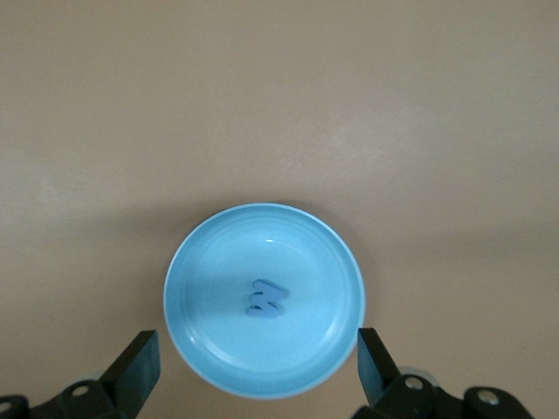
### The blue plate: how wide? Give it in cm. Format: JSON
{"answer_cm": 19.6}

